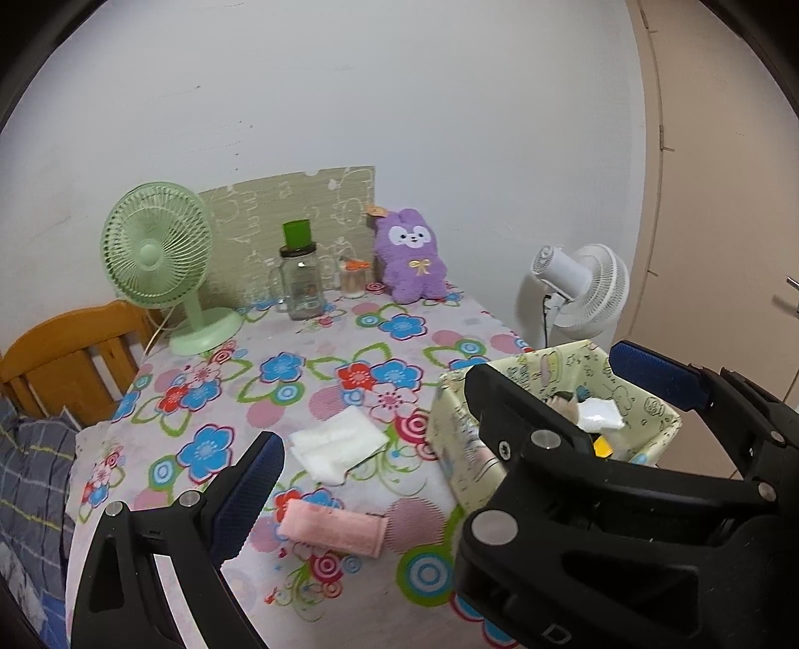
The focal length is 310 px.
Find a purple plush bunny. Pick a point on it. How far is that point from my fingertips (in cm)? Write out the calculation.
Where the fingertips would meet: pixel (402, 429), depth ≈ 13.1 cm
Purple plush bunny: pixel (411, 257), depth ≈ 60.1 cm
Ahead = object depth - fingertip depth = 60.1 - 13.1 = 47.0 cm
Right of the fingertips ≈ 1.8 cm
Down from the fingertips ≈ -21.9 cm
Straight-line distance = √(ahead² + right² + down²) = √(47.0² + 1.8² + (-21.9)²) = 51.9 cm
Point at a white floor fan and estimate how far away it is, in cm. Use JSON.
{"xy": [584, 289], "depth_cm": 70.8}
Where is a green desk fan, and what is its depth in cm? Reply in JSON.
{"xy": [160, 264], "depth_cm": 34.7}
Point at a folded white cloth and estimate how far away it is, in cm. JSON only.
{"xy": [337, 444], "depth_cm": 28.8}
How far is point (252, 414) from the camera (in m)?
0.36
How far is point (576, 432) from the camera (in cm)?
6.2
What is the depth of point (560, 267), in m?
0.69
